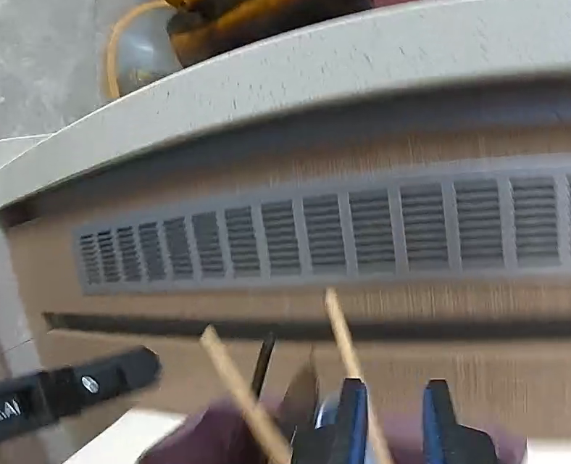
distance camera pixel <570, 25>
From the lens, pixel <570, 25> is about 20.2 cm away.
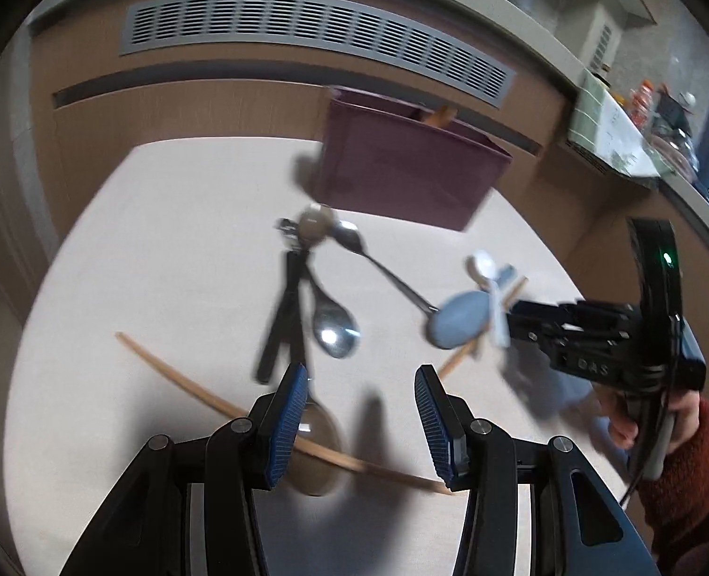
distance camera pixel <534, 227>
From the lens, pixel <534, 227> is about 63.2 cm away.
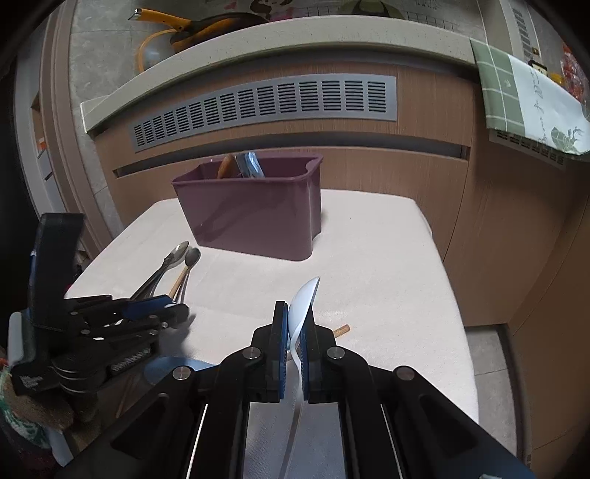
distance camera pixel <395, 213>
From the lens, pixel <395, 213> is about 33.7 cm away.
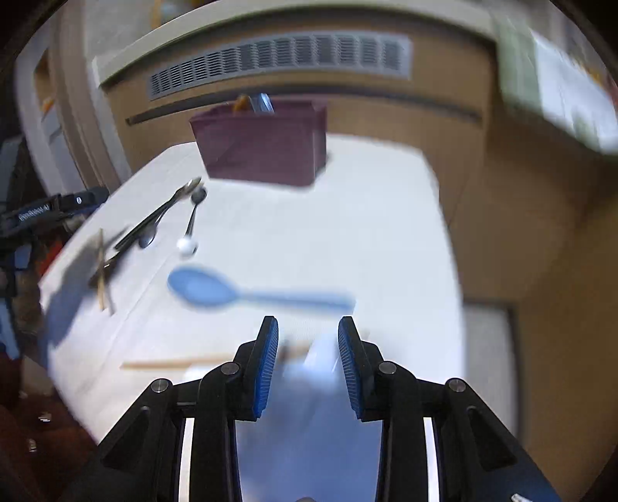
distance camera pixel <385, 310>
From the lens, pixel <385, 310> is about 17.0 cm away.
